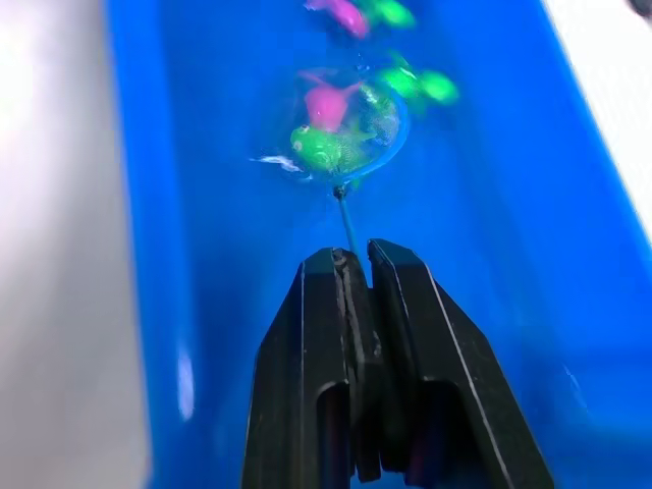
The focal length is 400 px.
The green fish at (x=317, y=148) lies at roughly 154 millimeters from the camera.
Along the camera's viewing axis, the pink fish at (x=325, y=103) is 165 millimeters out.
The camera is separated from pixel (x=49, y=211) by 127 millimeters.
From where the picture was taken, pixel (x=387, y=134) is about 163 millimeters away.
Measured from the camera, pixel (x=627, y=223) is 151 millimeters away.
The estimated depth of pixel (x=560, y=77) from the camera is 166 millimeters.
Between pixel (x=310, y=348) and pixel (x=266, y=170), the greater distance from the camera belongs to pixel (x=266, y=170).
